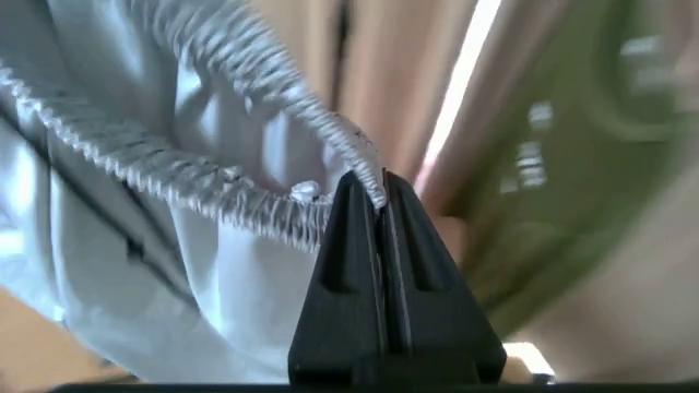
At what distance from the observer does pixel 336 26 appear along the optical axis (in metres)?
0.774

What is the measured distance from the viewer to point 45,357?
97.0cm

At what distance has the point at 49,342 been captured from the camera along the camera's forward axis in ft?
3.253

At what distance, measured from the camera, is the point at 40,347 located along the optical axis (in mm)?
985
